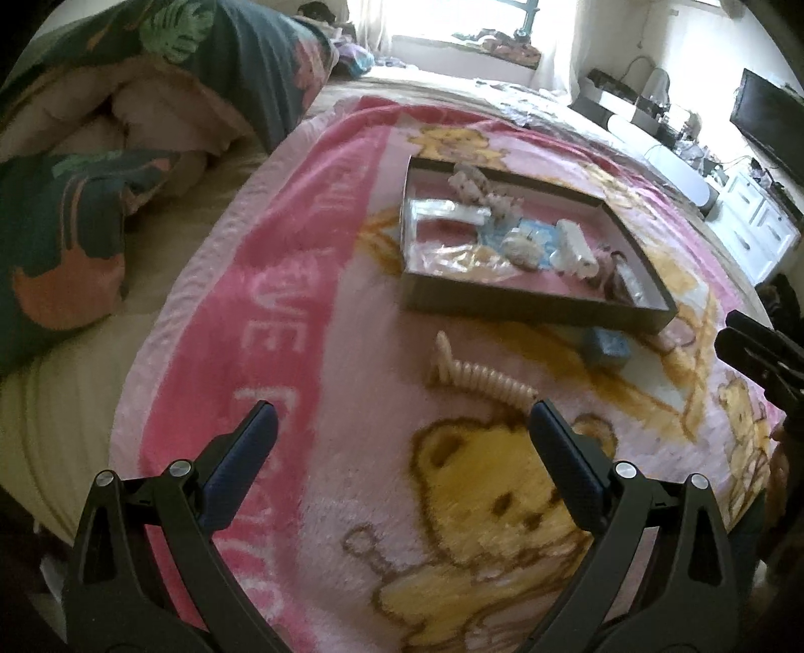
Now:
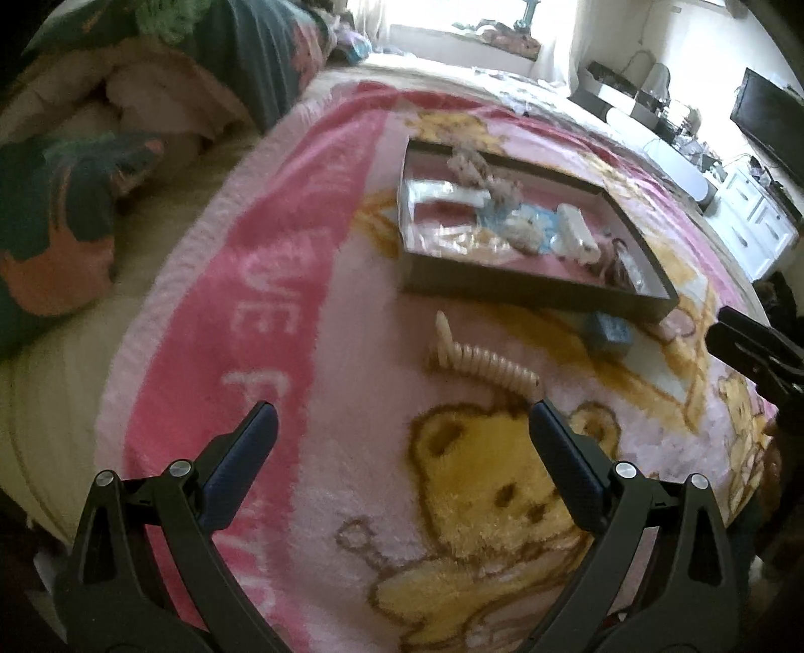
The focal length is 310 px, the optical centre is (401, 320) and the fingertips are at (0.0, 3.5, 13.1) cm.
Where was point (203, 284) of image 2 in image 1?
[213, 302]
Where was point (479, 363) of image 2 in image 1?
[478, 379]
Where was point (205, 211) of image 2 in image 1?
[213, 230]
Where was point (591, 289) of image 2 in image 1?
[589, 303]
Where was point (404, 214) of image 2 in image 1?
[406, 233]
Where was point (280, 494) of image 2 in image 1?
[288, 502]
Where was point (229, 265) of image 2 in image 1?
[238, 284]
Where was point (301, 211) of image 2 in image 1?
[306, 230]
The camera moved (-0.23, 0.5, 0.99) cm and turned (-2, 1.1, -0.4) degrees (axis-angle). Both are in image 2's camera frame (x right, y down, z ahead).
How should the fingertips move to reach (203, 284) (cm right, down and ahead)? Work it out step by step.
Same point in image 1: (213, 302)
Lens distortion: too large to triangulate
Depth ~ 20.6 cm
Right of the camera ~ -15.5 cm
Down from the camera ~ -2.8 cm
From the fingertips = (right, down, depth) - fingertips = (-15.5, -2.8, 20.6) - (0.0, 3.5, 13.1) = (-15.5, -6.3, 7.5) cm
Between the fingers? no
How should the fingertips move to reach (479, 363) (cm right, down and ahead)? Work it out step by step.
Same point in image 1: (478, 379)
Lens distortion: small
Without the rotation = (478, 379) rotated by (2, -1.1, 0.4) degrees = (471, 368)
Parallax in x = 471 - 479 = -8 px, too small to triangulate
Depth ~ 18.4 cm
Right of the camera ~ 4.8 cm
Down from the camera ~ 2.6 cm
From the fingertips = (right, down, depth) - fingertips = (4.8, 2.6, 18.4) - (0.0, 3.5, 13.1) = (4.8, -0.9, 5.3) cm
Between the fingers? no
